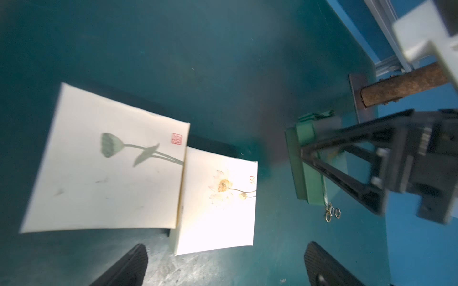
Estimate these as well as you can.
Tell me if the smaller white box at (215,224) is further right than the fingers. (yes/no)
No.
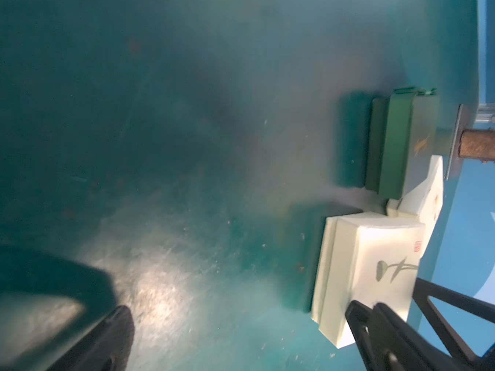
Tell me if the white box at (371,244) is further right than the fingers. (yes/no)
Yes.
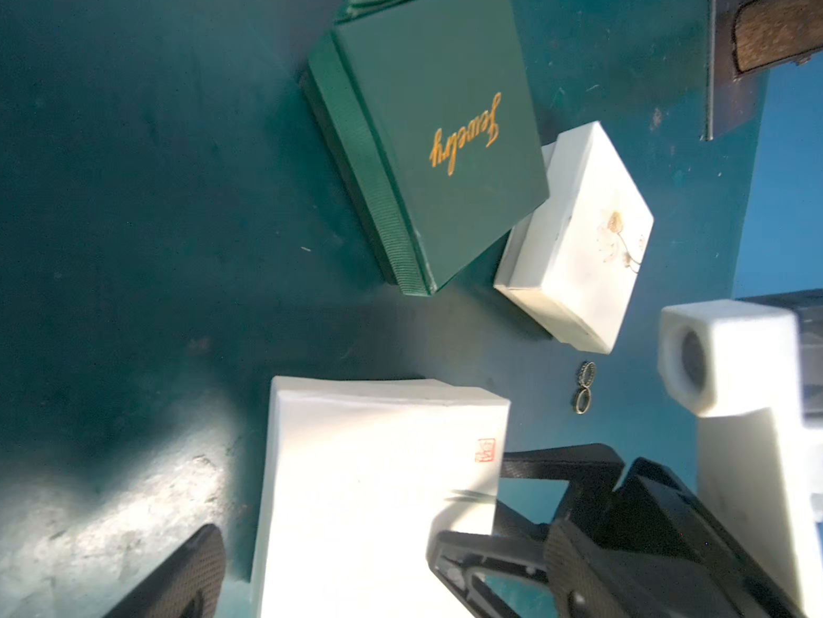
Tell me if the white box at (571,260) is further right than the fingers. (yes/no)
Yes.
